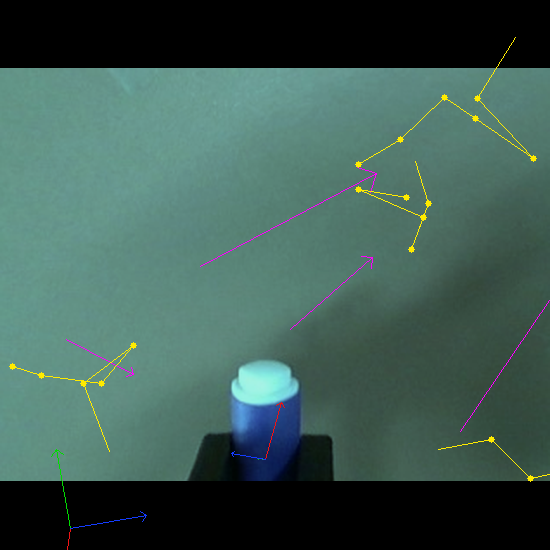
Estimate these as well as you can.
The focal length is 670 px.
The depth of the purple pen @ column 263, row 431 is 154 mm.
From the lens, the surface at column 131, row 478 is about 245 mm away.
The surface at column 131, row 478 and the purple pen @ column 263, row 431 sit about 109 mm from each other.
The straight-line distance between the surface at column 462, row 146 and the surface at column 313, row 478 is 111 mm.
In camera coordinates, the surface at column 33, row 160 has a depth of 218 mm.
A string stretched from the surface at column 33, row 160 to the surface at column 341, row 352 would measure 118 mm.
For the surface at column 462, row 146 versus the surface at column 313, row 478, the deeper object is the surface at column 462, row 146.
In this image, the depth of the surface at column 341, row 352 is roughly 223 mm.
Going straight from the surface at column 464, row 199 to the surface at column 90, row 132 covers 120 mm.
